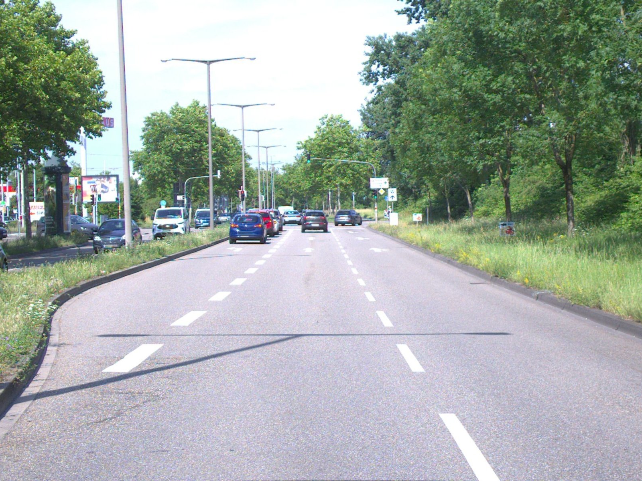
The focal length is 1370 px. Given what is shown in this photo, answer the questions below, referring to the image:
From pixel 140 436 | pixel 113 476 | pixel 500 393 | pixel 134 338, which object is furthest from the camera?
pixel 134 338

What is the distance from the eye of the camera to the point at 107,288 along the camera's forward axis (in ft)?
94.1

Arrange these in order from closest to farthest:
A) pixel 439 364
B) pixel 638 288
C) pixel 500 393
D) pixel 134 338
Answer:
pixel 500 393, pixel 439 364, pixel 134 338, pixel 638 288

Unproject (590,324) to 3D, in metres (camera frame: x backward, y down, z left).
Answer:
(-19.94, 1.21, -3.92)

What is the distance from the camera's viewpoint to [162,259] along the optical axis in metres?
41.5

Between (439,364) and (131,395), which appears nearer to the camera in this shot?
(131,395)

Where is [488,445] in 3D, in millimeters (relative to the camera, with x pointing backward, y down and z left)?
(-9104, 1349, -1107)

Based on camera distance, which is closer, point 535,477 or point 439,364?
point 535,477

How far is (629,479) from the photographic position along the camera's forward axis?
798 centimetres

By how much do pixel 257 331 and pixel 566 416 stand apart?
799cm

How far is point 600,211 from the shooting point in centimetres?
5617

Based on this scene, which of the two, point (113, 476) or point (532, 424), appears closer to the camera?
point (113, 476)

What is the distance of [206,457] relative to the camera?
28.2 ft

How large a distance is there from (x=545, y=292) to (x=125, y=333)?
1049 cm

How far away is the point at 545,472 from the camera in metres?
8.19

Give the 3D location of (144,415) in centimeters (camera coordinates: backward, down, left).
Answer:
(-1052, 133, 135)

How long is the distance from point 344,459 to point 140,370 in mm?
5332

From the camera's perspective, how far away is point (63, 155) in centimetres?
7454

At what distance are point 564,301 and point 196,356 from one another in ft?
34.4

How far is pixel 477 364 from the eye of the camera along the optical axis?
14318mm

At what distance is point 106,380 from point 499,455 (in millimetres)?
5120

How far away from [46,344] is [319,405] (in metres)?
3.95

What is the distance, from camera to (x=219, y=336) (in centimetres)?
1744
